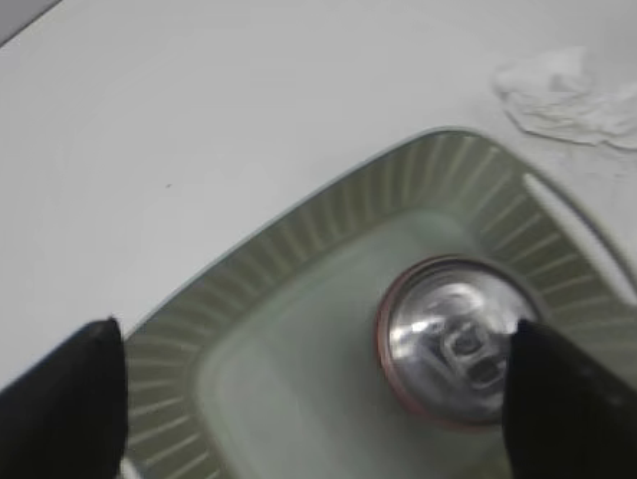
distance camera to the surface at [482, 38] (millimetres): 401
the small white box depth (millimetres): Can't see any small white box.
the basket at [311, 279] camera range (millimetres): 365
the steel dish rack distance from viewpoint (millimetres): No steel dish rack visible.
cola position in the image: [457, 341]
